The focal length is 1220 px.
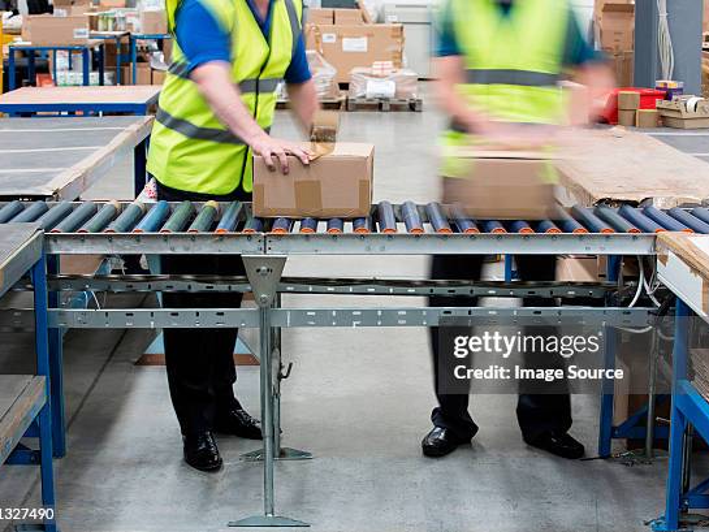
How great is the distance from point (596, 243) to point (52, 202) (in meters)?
1.78

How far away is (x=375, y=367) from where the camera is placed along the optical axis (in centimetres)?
513

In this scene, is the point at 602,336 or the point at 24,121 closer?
the point at 602,336

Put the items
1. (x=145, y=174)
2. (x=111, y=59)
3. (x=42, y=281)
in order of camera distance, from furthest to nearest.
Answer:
(x=111, y=59)
(x=145, y=174)
(x=42, y=281)

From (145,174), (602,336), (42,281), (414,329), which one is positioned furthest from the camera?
(145,174)

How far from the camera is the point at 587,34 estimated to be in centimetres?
370

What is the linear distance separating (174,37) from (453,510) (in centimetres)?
168

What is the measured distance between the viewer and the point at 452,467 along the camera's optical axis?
4.01 m

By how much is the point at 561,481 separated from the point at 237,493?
1.03 metres

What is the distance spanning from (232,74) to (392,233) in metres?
0.81

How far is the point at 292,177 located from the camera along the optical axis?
11.7 ft

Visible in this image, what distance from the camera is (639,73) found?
6851 millimetres

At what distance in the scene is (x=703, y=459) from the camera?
409cm

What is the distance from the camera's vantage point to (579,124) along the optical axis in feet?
12.2

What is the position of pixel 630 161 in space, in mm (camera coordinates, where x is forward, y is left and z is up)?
(4661, -1059, 400)

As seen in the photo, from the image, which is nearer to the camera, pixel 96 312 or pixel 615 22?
pixel 96 312

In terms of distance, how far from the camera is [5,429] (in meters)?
3.03

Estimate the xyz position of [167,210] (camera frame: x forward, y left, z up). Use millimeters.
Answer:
(3742, 575, 172)

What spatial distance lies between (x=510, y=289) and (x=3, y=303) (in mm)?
2980

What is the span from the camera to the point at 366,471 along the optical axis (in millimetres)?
3976

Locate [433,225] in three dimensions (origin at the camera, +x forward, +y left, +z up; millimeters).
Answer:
(3478, -227, 115)

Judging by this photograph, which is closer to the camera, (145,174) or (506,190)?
(506,190)

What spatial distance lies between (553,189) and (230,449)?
1458 millimetres
